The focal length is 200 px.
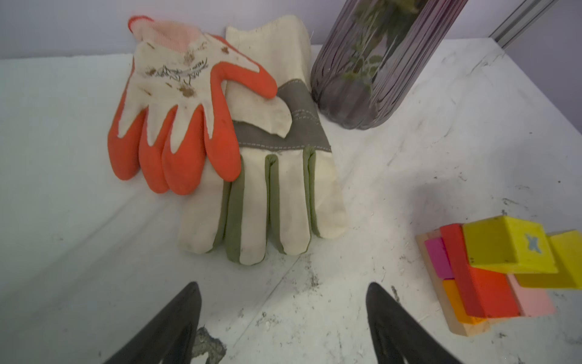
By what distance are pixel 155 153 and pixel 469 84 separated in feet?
1.437

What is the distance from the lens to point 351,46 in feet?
0.588

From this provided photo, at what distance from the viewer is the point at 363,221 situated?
0.194 meters

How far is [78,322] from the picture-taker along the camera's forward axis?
13.0cm

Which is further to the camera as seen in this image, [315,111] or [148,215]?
[315,111]

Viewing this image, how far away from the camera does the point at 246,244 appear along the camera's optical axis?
0.514ft

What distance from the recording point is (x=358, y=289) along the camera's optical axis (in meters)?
0.169

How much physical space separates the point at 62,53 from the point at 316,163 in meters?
0.297

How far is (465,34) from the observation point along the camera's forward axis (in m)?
0.401

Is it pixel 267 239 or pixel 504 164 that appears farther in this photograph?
pixel 504 164

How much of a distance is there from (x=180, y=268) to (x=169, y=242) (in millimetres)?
20

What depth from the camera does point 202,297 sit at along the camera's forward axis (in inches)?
5.81

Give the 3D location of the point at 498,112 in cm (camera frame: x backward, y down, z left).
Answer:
(-30.4, -9.2, -31.6)

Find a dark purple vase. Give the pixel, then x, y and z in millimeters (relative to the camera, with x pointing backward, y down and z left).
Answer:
[371, 69], at (-176, -88, -74)

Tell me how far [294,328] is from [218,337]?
0.176 feet

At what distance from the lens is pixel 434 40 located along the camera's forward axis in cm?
16.8

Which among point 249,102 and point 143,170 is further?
point 249,102

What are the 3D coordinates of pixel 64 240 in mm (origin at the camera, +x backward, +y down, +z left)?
(-146, 41, 158)
